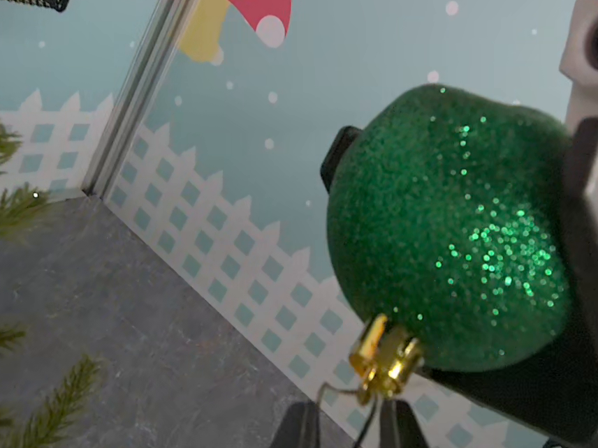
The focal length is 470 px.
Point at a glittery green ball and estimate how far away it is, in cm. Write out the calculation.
Position in the image: (446, 180)
Edge pixels: (327, 231), (559, 225)
Size in pixels = sqrt((559 - 327)^2 + (231 - 225)^2) = 232 px
True size: about 4.1 cm
Distance from the camera = focal length * true size / size in pixels = 470 * 4.1 / 232 = 8.3 cm
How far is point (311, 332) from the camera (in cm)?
73.7
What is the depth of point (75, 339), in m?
0.549
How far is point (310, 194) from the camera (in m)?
0.700
